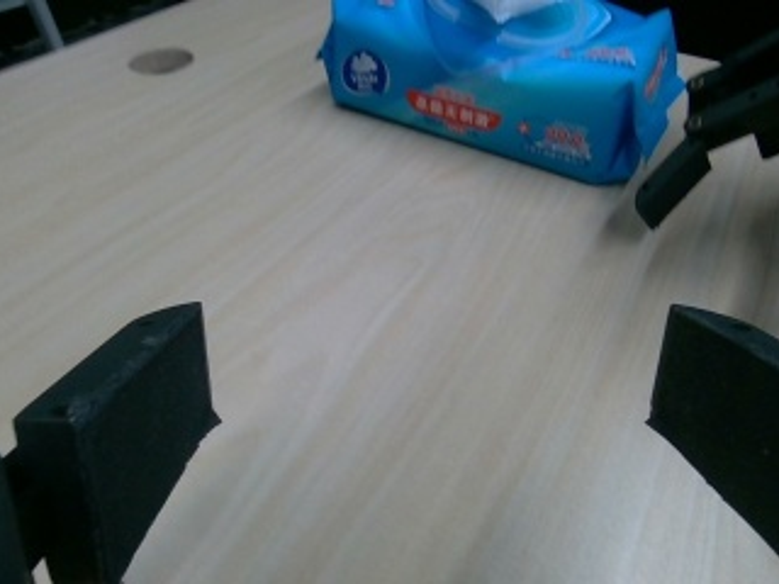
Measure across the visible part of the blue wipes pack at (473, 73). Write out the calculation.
Real size ≈ 21.9 cm
Edge pixels: (320, 51), (671, 103)
Size in pixels = √((671 - 320)² + (103 - 51)²) = 355 px
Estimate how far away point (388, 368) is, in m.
0.21
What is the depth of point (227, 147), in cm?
32.9
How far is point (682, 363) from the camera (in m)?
0.09
